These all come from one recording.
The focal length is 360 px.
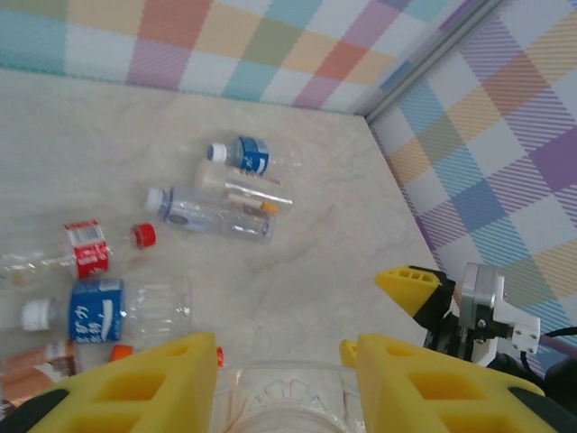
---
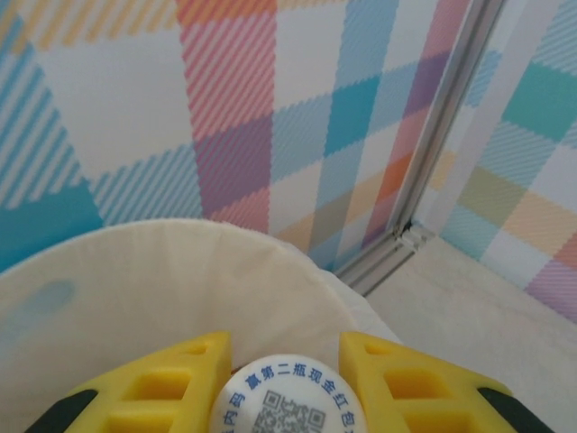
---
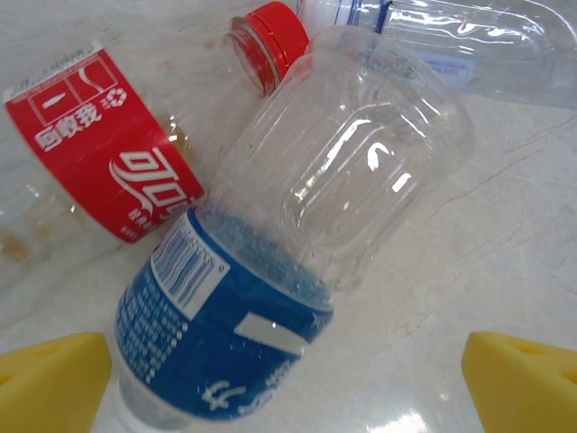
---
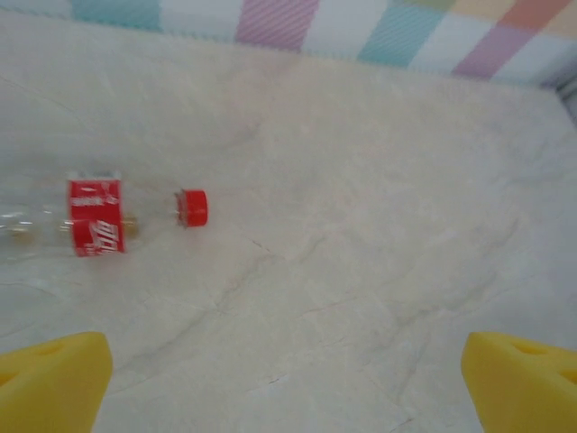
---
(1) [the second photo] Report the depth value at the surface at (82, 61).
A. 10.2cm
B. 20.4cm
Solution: B
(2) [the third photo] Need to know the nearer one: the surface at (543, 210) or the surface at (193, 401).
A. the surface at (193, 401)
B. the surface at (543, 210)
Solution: A
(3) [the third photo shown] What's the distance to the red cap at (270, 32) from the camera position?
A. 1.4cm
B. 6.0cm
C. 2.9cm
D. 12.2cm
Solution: D
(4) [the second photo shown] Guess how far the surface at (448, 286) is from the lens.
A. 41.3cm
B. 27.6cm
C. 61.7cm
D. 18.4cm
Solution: C
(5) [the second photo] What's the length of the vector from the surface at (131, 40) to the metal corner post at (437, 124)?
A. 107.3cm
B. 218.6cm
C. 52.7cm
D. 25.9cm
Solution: C
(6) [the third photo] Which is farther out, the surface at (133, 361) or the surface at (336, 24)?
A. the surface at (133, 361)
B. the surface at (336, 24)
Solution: B
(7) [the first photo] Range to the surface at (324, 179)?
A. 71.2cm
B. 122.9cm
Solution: A
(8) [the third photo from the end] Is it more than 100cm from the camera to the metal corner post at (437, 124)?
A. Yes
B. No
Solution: B
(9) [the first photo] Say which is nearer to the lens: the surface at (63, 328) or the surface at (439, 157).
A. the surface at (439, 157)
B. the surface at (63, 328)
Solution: B
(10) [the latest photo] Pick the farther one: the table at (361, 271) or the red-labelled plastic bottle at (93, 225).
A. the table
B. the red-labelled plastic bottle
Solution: A
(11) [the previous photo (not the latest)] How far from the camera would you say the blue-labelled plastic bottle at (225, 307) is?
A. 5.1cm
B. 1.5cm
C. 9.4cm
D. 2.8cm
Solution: C
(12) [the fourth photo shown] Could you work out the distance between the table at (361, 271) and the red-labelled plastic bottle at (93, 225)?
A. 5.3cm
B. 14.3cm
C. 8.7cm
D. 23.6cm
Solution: D
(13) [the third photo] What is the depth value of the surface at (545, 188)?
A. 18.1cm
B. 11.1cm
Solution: A
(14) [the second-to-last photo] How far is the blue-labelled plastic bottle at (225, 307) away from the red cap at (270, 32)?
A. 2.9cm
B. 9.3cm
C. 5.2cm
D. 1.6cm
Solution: B
